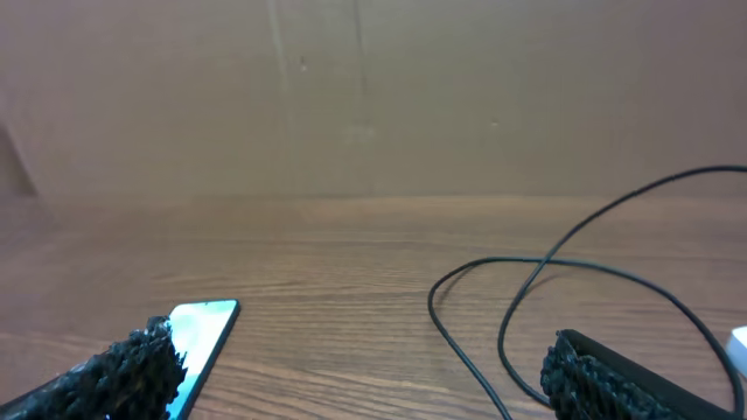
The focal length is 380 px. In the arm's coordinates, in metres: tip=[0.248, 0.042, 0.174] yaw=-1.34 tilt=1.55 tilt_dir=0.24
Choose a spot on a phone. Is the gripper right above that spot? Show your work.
Phone: at (201, 320)
Going straight down, the gripper lands: below the picture
Gap right in the picture ≈ -0.200 m
Gap up in the picture ≈ 0.232 m
Picture right, in the arm's axes = (cos(yaw), sin(yaw)) = (cos(-1.34), sin(-1.34)) = (0.229, -0.973)
Picture up, in the arm's axes = (-sin(yaw), cos(yaw)) = (0.973, 0.229)
Move = gap right × picture right + gap up × picture up = -0.200 × (0.229, -0.973) + 0.232 × (0.973, 0.229) = (0.180, 0.248) m
Target = tip + move = (0.248, 0.042) + (0.180, 0.248) = (0.428, 0.290) m
Length of the move = √(0.180² + 0.248²) = 0.306 m
Lined up (within 0.02 m)? 0.306 ≥ 0.02, so no
